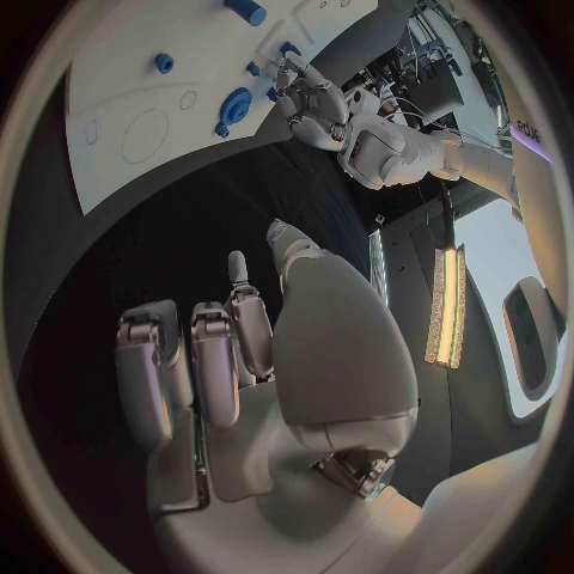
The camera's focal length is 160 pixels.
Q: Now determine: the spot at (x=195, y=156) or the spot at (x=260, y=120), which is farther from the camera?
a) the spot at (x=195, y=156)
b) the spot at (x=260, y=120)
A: b) the spot at (x=260, y=120)
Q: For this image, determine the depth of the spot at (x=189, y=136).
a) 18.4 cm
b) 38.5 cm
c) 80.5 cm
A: a) 18.4 cm
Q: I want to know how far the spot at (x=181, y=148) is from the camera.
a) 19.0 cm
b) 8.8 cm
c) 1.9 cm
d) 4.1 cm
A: a) 19.0 cm
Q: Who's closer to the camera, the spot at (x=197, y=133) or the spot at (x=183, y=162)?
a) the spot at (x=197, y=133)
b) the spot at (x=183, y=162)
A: a) the spot at (x=197, y=133)
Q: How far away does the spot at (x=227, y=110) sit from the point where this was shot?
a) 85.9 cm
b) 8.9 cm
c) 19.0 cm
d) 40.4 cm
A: c) 19.0 cm
